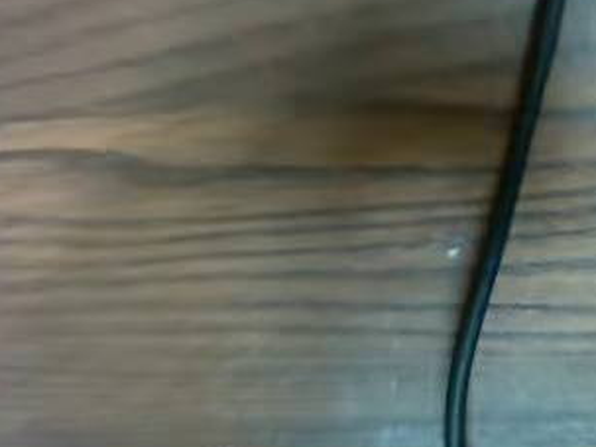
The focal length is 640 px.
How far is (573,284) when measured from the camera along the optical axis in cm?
12.6

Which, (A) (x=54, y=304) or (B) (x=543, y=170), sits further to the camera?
(A) (x=54, y=304)

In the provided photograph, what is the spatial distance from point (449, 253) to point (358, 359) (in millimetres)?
33

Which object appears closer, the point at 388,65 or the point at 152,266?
the point at 388,65

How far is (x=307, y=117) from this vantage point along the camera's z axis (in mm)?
134

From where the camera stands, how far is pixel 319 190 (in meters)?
0.137

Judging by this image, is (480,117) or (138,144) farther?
(138,144)

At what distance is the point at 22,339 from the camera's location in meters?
0.166

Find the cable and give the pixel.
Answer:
(482, 292)

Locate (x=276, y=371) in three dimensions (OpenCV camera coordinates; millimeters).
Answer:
(-5, 34, 150)

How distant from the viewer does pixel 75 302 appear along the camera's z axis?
15.9 cm

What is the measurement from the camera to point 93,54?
0.144m

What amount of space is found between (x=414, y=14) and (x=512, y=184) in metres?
0.038

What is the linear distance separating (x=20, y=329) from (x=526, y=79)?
0.130 metres

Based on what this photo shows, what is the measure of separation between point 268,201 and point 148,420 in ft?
0.212

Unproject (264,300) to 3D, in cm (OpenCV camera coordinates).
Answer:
(-0.7, 1.7, 14.6)

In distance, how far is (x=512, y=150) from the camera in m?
0.123

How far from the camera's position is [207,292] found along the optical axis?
0.149 metres
